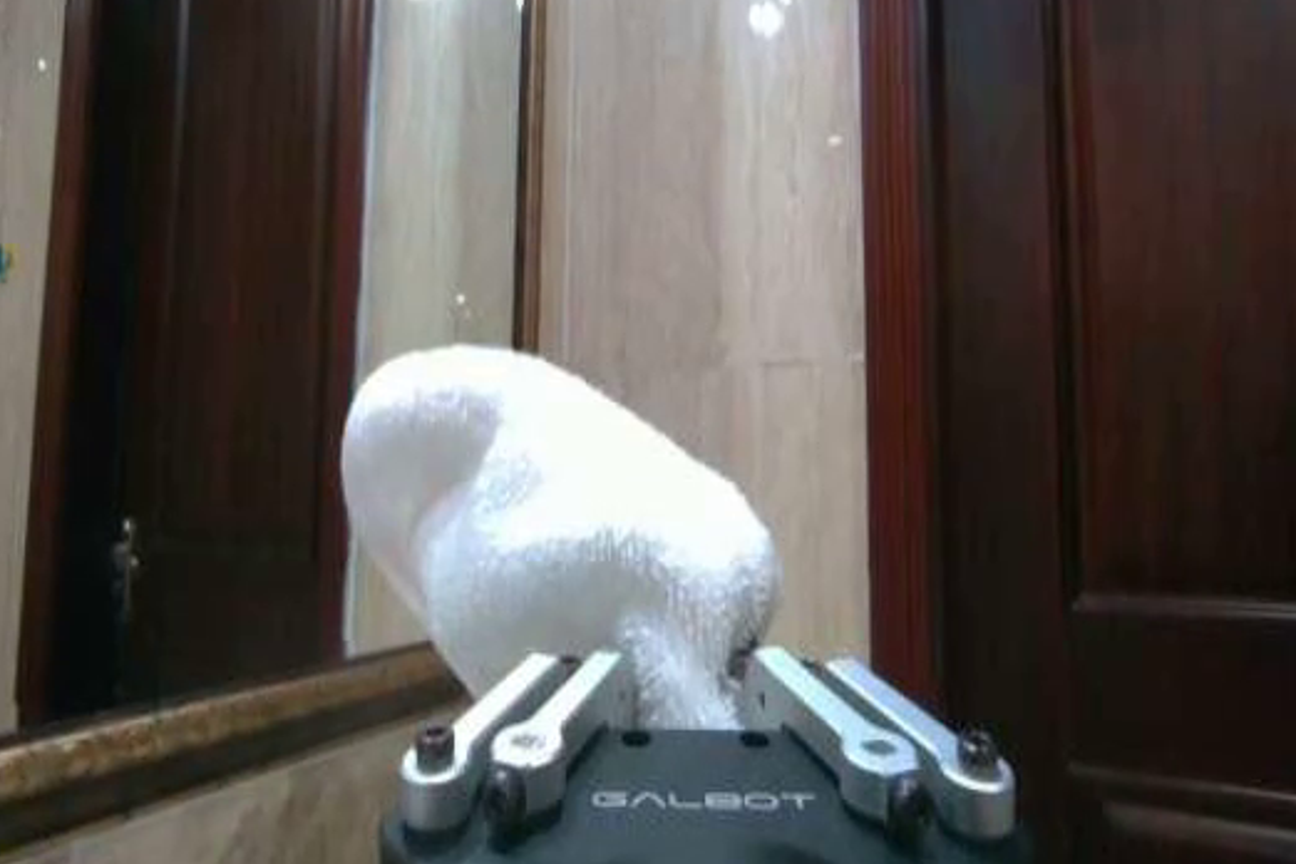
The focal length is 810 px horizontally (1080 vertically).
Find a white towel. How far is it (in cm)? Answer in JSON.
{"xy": [535, 517], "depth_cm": 19.6}
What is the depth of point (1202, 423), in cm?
82.6
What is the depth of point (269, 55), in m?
1.438
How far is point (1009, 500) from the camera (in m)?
0.893
